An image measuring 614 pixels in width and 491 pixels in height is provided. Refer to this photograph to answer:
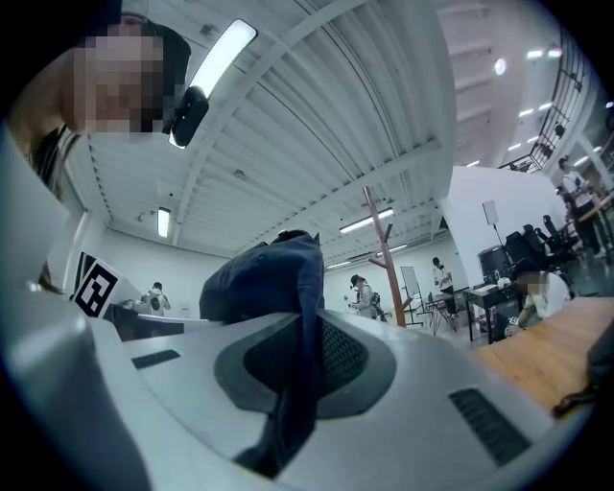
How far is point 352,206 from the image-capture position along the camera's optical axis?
2960 mm

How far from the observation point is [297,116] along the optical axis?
127.5 centimetres

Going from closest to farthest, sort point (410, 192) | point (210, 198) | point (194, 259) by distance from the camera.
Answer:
1. point (210, 198)
2. point (410, 192)
3. point (194, 259)

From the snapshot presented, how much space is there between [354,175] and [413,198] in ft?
5.900

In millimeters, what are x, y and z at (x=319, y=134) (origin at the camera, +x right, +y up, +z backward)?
(147, 1280, -1500)

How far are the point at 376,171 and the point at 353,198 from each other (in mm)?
806

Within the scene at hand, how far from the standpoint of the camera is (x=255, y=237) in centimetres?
384.5

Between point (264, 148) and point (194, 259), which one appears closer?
point (264, 148)

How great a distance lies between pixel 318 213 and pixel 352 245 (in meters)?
2.857

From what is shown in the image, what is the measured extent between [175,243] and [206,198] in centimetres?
210.3

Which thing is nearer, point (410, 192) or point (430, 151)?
point (430, 151)

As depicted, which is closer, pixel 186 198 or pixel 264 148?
pixel 264 148

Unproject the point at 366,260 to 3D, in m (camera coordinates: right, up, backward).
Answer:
(2.445, -0.790, -5.792)

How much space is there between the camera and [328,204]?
2556 mm

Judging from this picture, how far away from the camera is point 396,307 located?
48.8 centimetres

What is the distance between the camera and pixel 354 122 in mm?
1319

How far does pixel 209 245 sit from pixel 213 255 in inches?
16.61

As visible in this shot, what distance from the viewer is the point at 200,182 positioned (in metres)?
1.886

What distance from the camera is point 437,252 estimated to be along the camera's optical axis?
462.8cm

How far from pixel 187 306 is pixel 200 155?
155.80 inches

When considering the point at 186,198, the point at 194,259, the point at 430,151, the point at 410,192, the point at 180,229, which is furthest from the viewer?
the point at 194,259

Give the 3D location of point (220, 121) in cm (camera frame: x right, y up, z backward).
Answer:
(-88.7, 122.2, -108.0)

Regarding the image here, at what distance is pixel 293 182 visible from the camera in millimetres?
2210
